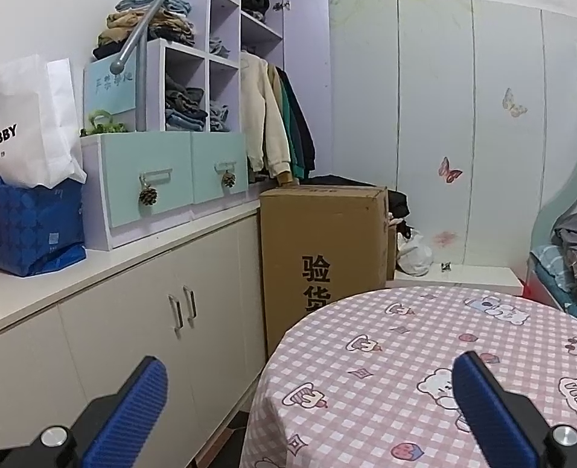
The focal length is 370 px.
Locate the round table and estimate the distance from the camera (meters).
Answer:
(426, 396), 0.399 meters

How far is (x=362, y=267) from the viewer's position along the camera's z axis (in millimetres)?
1312

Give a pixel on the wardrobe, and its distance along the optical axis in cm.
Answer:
[468, 113], 167.7 cm

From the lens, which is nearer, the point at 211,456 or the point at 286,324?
the point at 211,456

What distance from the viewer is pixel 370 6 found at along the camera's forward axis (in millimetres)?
1713

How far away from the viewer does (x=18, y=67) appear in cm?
63.0

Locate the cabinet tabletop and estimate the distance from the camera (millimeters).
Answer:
[22, 294], 582 millimeters

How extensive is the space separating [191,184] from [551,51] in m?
1.900

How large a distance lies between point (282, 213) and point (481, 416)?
4.228 feet

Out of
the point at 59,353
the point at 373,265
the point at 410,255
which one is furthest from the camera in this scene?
the point at 410,255

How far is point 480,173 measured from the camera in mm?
1725

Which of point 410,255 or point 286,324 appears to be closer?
point 286,324

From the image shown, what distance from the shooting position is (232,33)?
1394 millimetres

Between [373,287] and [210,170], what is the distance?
2.362 ft

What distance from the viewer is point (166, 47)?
100.6 cm

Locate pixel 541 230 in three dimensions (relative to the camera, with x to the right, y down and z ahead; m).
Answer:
(1.331, -0.036, 1.630)

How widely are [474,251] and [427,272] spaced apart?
340mm

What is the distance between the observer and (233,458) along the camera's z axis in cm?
111.4

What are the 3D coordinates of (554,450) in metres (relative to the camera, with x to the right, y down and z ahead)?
(0.058, 0.046, 0.055)

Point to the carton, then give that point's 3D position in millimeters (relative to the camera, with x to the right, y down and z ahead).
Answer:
(323, 251), at (128, 64, 1342)

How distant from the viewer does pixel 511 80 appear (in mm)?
1552
